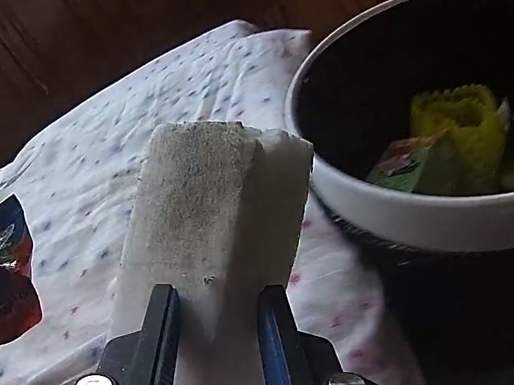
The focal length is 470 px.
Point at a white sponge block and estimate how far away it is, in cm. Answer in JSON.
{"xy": [218, 210], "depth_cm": 12.1}
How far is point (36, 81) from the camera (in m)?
1.533
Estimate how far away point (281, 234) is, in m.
0.125
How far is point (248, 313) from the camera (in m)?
0.117
